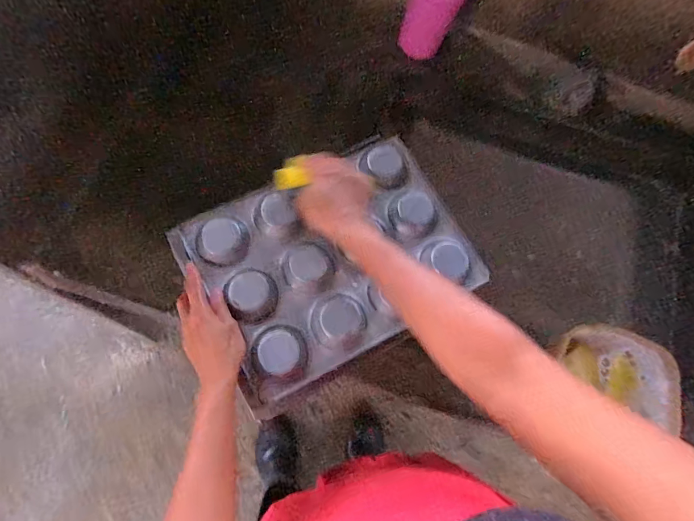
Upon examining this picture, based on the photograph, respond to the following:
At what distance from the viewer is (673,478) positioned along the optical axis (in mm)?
225

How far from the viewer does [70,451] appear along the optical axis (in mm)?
1166

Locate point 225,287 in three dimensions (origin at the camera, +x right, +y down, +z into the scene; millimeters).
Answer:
(-144, 32, 491)

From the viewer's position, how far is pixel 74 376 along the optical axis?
121.2cm

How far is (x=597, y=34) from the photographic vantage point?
75.9 centimetres

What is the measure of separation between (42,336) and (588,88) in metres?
1.534

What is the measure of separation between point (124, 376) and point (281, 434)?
1.646 ft

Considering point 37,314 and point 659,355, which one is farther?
point 37,314

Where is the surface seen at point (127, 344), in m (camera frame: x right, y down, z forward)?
(-0.662, 0.252, 1.241)

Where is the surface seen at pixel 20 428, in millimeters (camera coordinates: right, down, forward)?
(-931, 477, 1168)

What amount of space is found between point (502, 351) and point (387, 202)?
0.839ft

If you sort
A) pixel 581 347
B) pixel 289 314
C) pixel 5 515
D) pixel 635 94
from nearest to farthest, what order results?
pixel 289 314 → pixel 581 347 → pixel 635 94 → pixel 5 515

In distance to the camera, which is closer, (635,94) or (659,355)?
(659,355)

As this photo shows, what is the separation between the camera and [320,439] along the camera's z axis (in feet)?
3.989

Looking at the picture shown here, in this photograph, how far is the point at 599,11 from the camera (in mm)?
737

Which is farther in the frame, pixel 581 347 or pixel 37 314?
pixel 37 314

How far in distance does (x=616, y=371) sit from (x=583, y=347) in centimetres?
6.0

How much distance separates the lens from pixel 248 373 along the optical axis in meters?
0.460

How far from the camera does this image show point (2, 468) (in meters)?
1.133

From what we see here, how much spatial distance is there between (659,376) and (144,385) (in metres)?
1.232

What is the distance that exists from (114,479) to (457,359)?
3.945 ft

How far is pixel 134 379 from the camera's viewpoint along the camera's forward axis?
1.230 m

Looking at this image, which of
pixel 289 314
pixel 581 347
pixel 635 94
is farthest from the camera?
pixel 635 94
